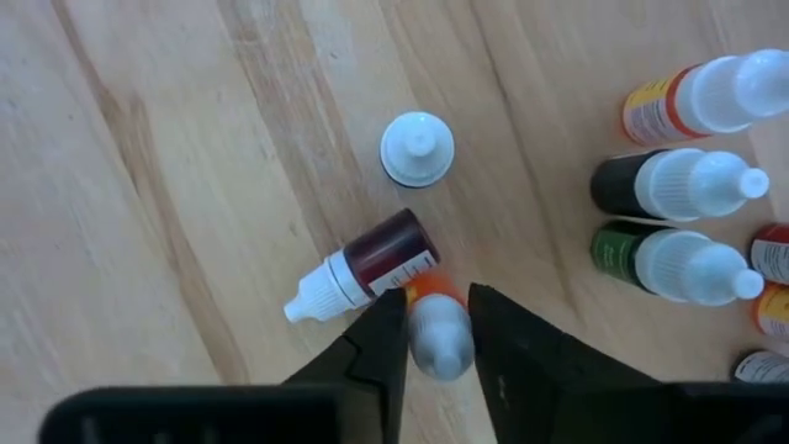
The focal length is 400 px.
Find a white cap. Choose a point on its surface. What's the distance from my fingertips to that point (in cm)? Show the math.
Where the fingertips would meet: at (434, 297), depth ≈ 11.0 cm
White cap: at (417, 142), depth ≈ 8.5 cm
Ahead = object depth - fingertip depth = 8.5 - 11.0 = -2.5 cm
Right of the fingertips ≈ -0.6 cm
Down from the fingertips ≈ -3.7 cm
Straight-line distance = sqrt(ahead^2 + right^2 + down^2) = sqrt((-2.5)^2 + (-0.6)^2 + (-3.7)^2) = 4.5 cm
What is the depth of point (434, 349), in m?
0.087
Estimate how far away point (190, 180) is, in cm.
12.5
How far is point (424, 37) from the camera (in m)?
0.121
